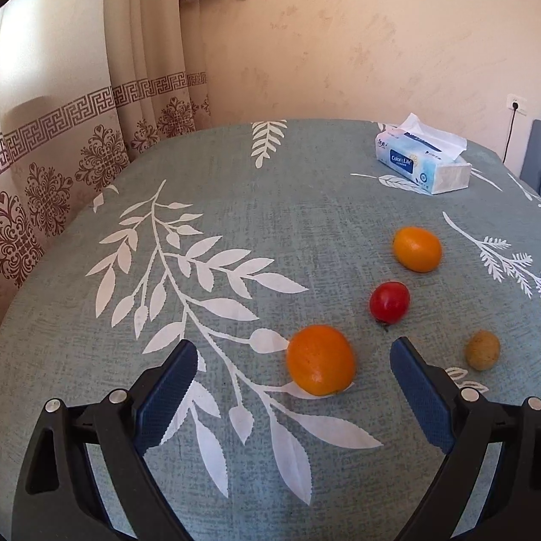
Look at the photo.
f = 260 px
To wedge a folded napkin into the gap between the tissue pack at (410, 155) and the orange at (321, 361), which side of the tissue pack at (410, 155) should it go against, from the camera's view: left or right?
left
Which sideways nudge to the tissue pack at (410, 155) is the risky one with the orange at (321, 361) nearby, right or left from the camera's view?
left
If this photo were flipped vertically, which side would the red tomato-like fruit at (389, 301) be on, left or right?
right
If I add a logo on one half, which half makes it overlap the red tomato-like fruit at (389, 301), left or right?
right
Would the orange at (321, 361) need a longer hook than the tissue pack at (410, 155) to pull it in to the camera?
no
